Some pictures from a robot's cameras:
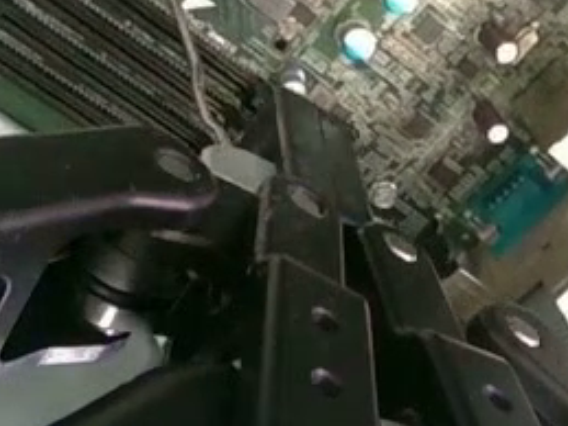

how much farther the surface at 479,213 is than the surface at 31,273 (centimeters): 15.0
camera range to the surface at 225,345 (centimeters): 10.0
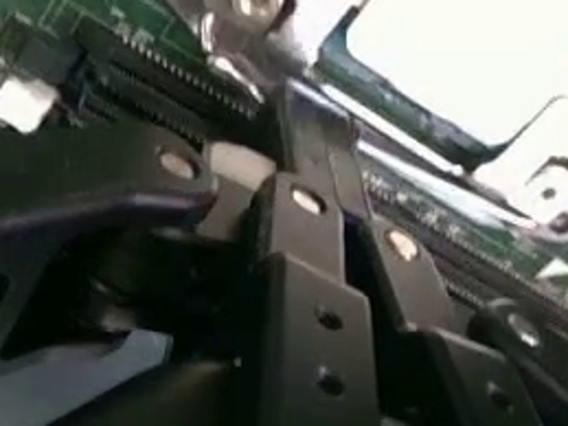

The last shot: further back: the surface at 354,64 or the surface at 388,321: surface at 354,64
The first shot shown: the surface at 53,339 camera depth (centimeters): 10.9
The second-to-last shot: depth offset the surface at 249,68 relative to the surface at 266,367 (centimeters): 13.6
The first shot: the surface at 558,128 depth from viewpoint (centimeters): 21.1
